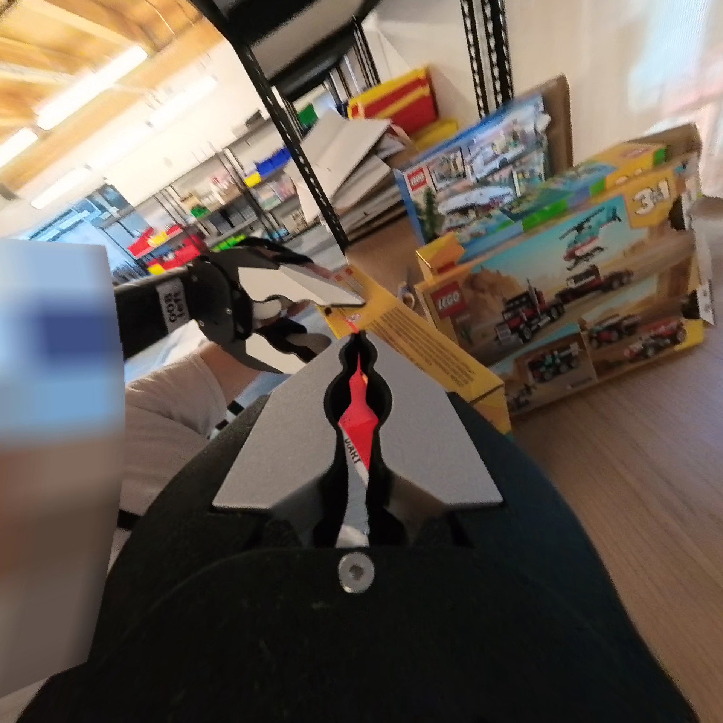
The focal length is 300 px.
<question>What is the distance between the surface at (x=118, y=64) and the surface at (x=578, y=127), measured point to point, in millimetres?</question>
<answer>3502</answer>
<question>Which of the surface at (x=305, y=145) and the surface at (x=45, y=16) is the camera farther from?</question>
<answer>surface at (x=45, y=16)</answer>
<question>Determine the distance from the surface at (x=45, y=16) to the surface at (x=136, y=345). In millimetres, please.</question>
<answer>5685</answer>
<question>Need to know if the surface at (x=549, y=221) is further from the camera than the surface at (x=387, y=315).</question>
<answer>yes</answer>
<question>What is the depth value of the surface at (x=578, y=127), in millimetres?</question>
<answer>675</answer>
<question>Find the depth of the surface at (x=118, y=64). In millimetres, please.</question>
<answer>2413</answer>
<question>Check: the surface at (x=136, y=345) nearer than 400 mm to camera?</question>
<answer>yes</answer>
<question>Report the point-to-point distance between the surface at (x=305, y=145) and the surface at (x=549, y=221). In millimetres, please.</question>
<answer>1373</answer>
